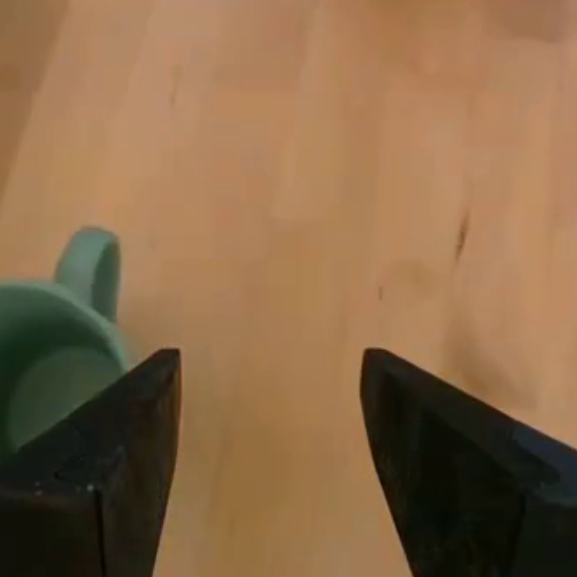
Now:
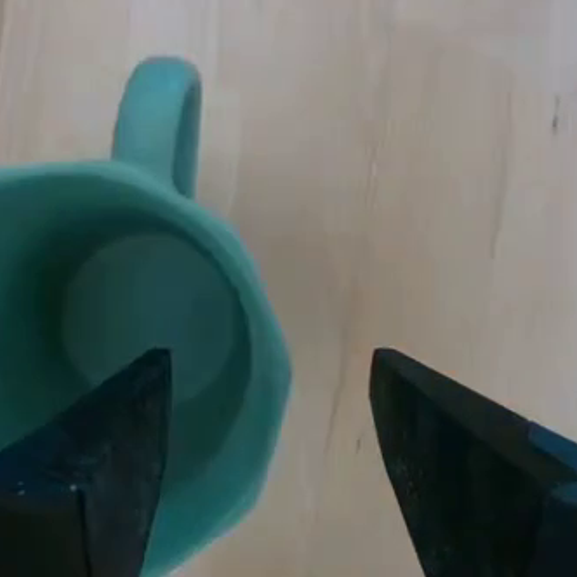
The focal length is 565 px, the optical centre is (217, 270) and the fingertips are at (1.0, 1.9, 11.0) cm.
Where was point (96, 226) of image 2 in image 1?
[42, 336]
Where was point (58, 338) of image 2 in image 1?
[2, 423]
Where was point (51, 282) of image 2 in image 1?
[2, 380]
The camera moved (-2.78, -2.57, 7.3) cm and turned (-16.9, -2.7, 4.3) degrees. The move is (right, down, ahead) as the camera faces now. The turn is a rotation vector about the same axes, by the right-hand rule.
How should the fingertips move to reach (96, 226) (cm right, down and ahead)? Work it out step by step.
In image 1: (42, 336)
Lens distortion: small
With the camera's turn undone = (42, 336) rotated by (16.9, 2.7, -4.3) degrees = (69, 180)
Shift in y = 180 - 226 = -46 px
Pixels from centre = 180 - 270 = -90 px
Depth = (focal length · move down - pixels from centre · move ahead) / shift = (565 · (-2.57) - (-90) · 7.3) / (-46) = (-1452.05 - (-657)) / (-46) = -795.05 / (-46) = 17.3 cm
Right of the camera = (x - centre x) · depth / focal length = (96 - 217) · 17.3 / 565 = -3.7 cm
Down from the camera = (y - centre y) · depth / focal length = (226 - 270) · 17.3 / 565 = -1.3 cm
Offset = (right, down, depth) - fingertips = (-3.7, -1.3, 17.3) - (1.0, 1.9, 11.0) = (-4.7, -3.2, 6.3) cm
Would closing now pinch that exact spot? no
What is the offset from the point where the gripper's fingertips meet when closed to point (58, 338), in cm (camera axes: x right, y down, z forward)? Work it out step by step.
In image 1: (2, 423)
Lens distortion: small
With the camera's turn undone = (2, 423) rotated by (16.9, 2.7, -4.3) degrees = (45, 266)
Shift in y = 266 - 338 = -72 px
Pixels from centre = 266 - 270 = -4 px
Depth = (focal length · move down - pixels from centre · move ahead) / shift = (565 · (-2.57) - (-4) · 7.3) / (-72) = (-1452.05 - (-29.2)) / (-72) = -1422.85 / (-72) = 19.8 cm
Right of the camera = (x - centre x) · depth / focal length = (58 - 217) · 19.8 / 565 = -5.6 cm
Down from the camera = (y - centre y) · depth / focal length = (338 - 270) · 19.8 / 565 = 2.4 cm
Offset = (right, down, depth) - fingertips = (-5.6, 2.4, 19.8) - (1.0, 1.9, 11.0) = (-6.6, 0.5, 8.8) cm
Would closing now pinch that exact spot? no
